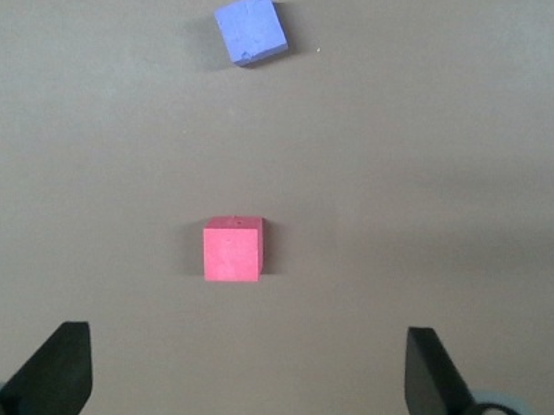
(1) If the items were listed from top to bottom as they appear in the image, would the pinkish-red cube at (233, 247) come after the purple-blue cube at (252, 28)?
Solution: yes
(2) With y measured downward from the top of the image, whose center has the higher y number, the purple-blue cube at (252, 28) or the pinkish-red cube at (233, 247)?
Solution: the pinkish-red cube
